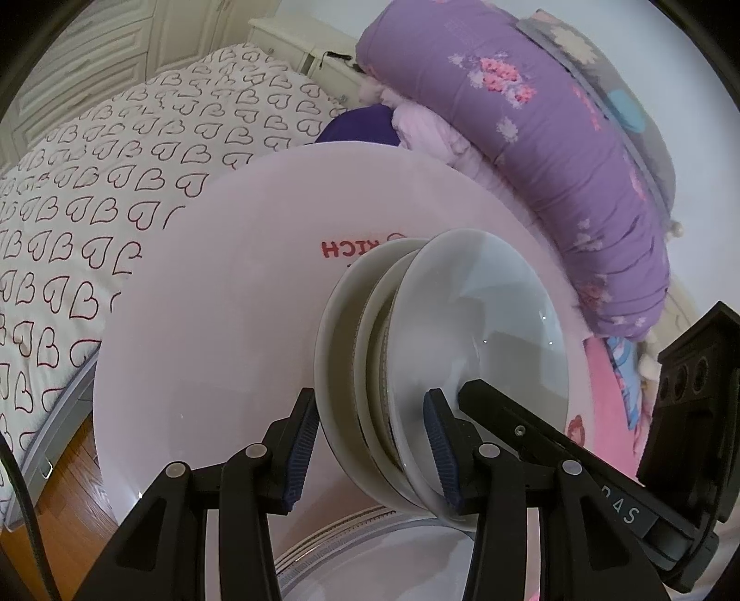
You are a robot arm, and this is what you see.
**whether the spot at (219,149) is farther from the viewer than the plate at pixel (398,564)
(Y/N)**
Y

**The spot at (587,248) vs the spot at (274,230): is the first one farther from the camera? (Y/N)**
Y

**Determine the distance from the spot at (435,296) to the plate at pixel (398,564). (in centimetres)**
Approximately 17.0 centimetres.

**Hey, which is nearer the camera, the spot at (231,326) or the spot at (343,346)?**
Going with the spot at (343,346).

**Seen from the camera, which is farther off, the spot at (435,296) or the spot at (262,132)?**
The farther one is the spot at (262,132).

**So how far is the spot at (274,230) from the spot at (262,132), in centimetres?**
Roughly 75.0 centimetres.

